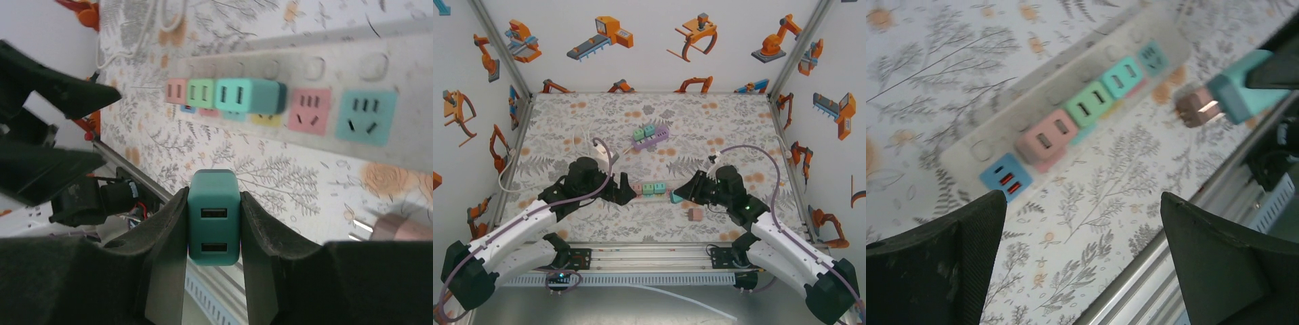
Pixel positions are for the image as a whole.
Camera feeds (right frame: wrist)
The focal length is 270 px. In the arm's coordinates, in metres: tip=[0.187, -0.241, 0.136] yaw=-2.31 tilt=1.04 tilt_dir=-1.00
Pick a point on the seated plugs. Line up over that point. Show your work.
Seated plugs: at (1082, 108)
Spot straight below the gripper: (1031, 195)
Offset right in the picture ≈ 0.022 m
Offset up in the picture ≈ 0.070 m
Picture right, in the arm's axes = (cos(yaw), sin(yaw)) = (cos(-2.31), sin(-2.31)) = (-0.674, -0.739)
Picture up, in the arm's axes = (-sin(yaw), cos(yaw)) = (0.739, -0.674)
Move = offset right · picture right + offset up · picture up = 0.022 · (-0.674, -0.739) + 0.070 · (0.739, -0.674) = (0.037, -0.063) m
Goal = tip + move = (0.187, -0.241) + (0.037, -0.063) = (0.224, -0.304) m
Length of the move = √(0.037² + (-0.063)²) = 0.073 m
Lined up to begin with (within 0.02 m)? 0.073 ≥ 0.02, so no
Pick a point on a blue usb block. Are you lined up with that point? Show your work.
Blue usb block: at (1004, 177)
Spot straight below the gripper: (1031, 195)
Offset right in the picture ≈ -0.031 m
Offset up in the picture ≈ 0.015 m
Picture right, in the arm's axes = (cos(yaw), sin(yaw)) = (cos(-2.31), sin(-2.31)) = (-0.674, -0.739)
Picture up, in the arm's axes = (-sin(yaw), cos(yaw)) = (0.739, -0.674)
Move = offset right · picture right + offset up · picture up = -0.031 · (-0.674, -0.739) + 0.015 · (0.739, -0.674) = (0.032, 0.013) m
Goal = tip + move = (0.187, -0.241) + (0.032, 0.013) = (0.219, -0.228) m
Length of the move = √(0.032² + 0.013²) = 0.035 m
Lined up (within 0.02 m)? 0.035 ≥ 0.02, so no
